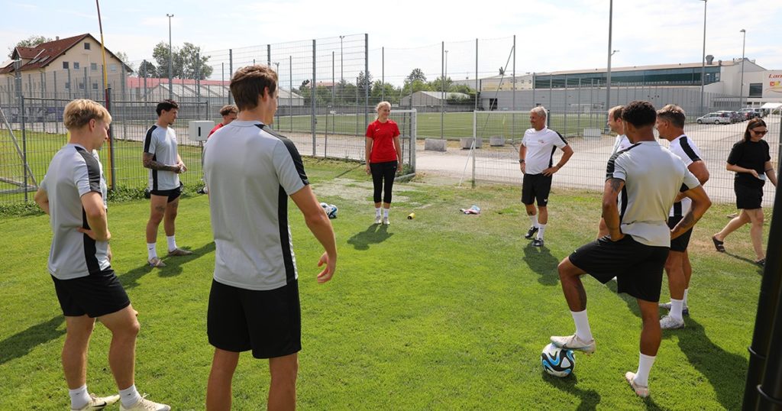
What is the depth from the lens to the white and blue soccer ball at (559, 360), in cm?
385.5
